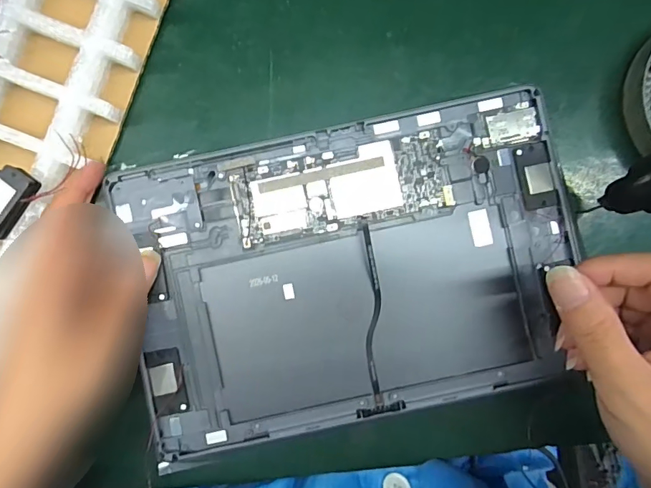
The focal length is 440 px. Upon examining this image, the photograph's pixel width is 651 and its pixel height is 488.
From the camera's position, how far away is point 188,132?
0.278 meters

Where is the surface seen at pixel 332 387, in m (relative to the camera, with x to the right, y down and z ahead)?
(0.003, 0.082, 0.256)

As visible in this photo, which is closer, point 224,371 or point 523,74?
point 224,371

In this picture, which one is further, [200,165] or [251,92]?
[251,92]

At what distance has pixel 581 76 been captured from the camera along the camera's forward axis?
285mm

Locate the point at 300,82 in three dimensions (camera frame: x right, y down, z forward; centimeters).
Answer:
(-1.7, -10.4, 27.9)

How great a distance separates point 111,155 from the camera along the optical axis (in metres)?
0.271

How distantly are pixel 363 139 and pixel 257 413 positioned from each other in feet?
0.556

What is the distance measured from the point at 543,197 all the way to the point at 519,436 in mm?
146

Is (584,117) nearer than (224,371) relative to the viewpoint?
No

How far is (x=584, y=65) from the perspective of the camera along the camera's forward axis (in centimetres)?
28.5

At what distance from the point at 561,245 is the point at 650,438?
105 millimetres

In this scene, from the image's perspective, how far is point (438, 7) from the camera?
0.281 meters

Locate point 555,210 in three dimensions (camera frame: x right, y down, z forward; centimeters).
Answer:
(13.2, -2.0, 25.8)

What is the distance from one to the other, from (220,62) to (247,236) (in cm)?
11.8

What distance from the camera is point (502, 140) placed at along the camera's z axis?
10.05 inches

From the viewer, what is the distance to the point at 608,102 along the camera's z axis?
0.283 metres

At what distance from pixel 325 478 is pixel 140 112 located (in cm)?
26.4

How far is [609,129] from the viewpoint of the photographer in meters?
0.281

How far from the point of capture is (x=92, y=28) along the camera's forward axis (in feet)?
0.808

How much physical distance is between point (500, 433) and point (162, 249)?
0.233 metres
